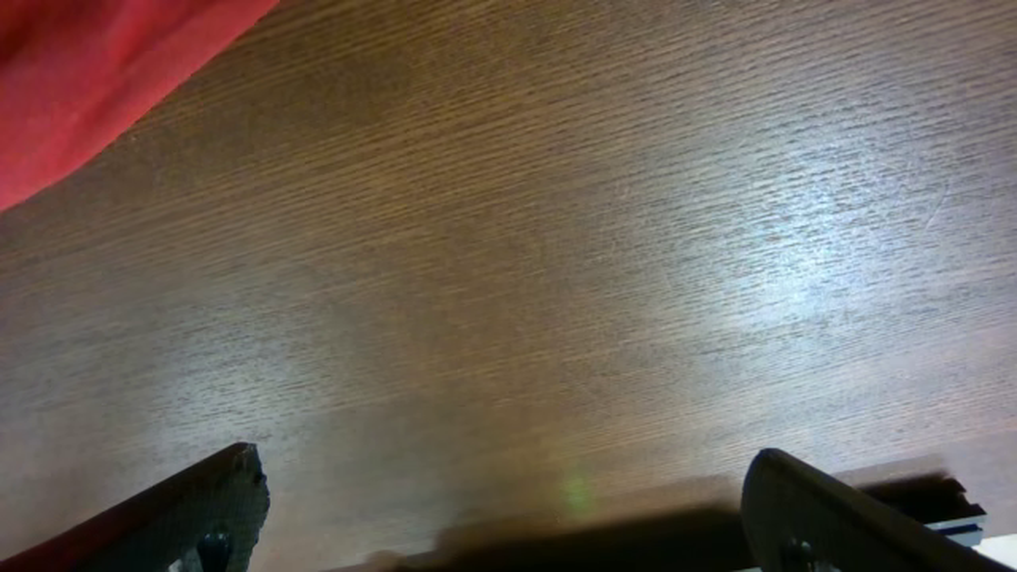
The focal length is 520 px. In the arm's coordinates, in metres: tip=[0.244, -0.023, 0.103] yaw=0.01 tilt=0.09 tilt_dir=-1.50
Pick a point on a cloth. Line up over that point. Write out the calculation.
Cloth: at (97, 54)
Going straight down, the gripper lands at: (504, 226)
Gap right in the image ≈ -0.129 m
Gap up in the image ≈ 0.059 m
Image right, in the arm's axes = (cos(yaw), sin(yaw)) = (cos(0.01), sin(0.01)) = (1.000, 0.010)
Image up, in the arm's axes = (-sin(yaw), cos(yaw)) = (-0.010, 1.000)
Move = gap right * image right + gap up * image up = -0.129 * (1.000, 0.010) + 0.059 * (-0.010, 1.000) = (-0.130, 0.058) m
Target = tip + move = (0.244, -0.023) + (-0.130, 0.058) = (0.114, 0.035) m
Length of the move = sqrt((-0.130)^2 + 0.058^2) = 0.142 m
Lined up to begin with (within 0.02 m)? 0.142 >= 0.02, so no
